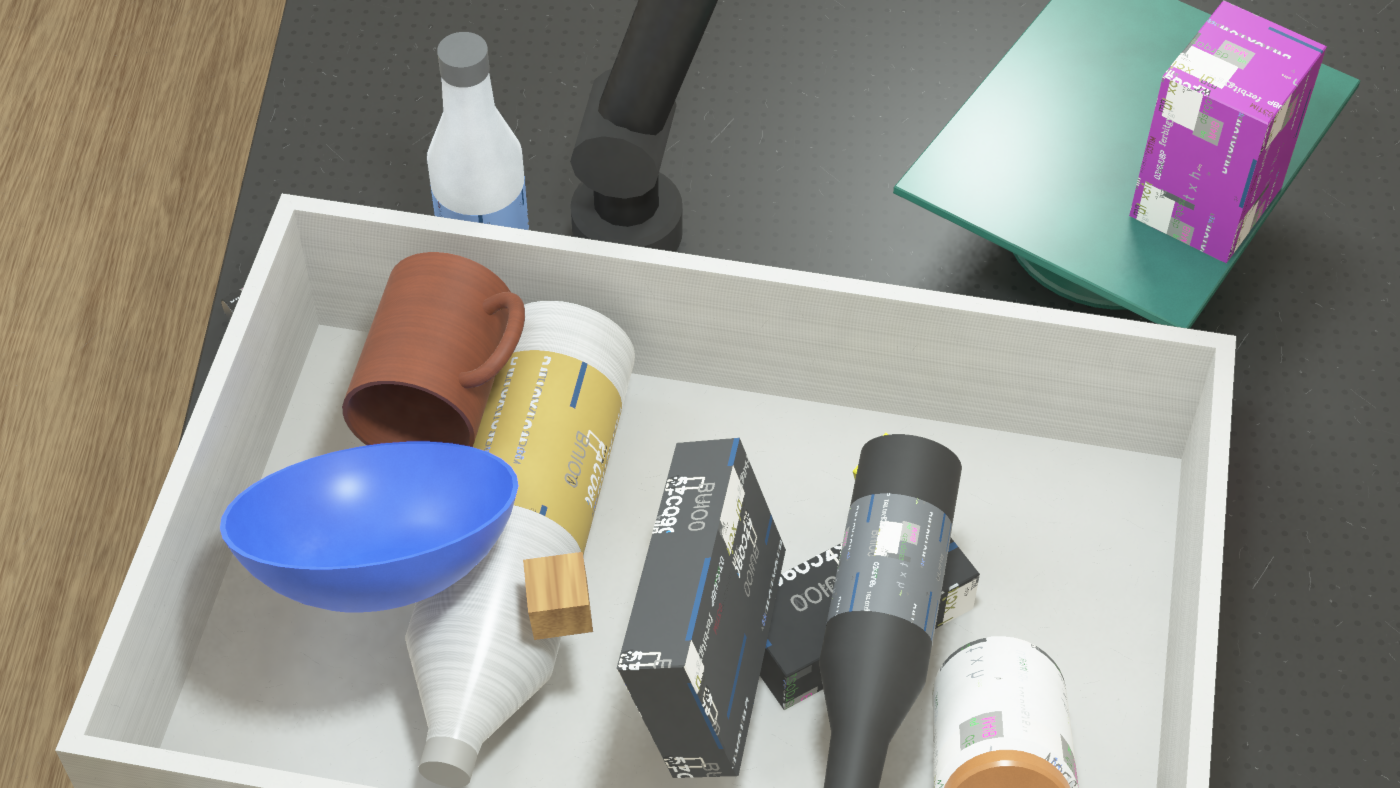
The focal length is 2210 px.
Please tell me the depth of the box near x=1225, y=130 as seen from the camera. In feet, please.
=> 4.3 ft.
Give me the depth of the bowl near x=372, y=523. In feet, please.
=> 4.3 ft.
What's the depth to the mug near x=434, y=350, in feet?
=> 4.3 ft.
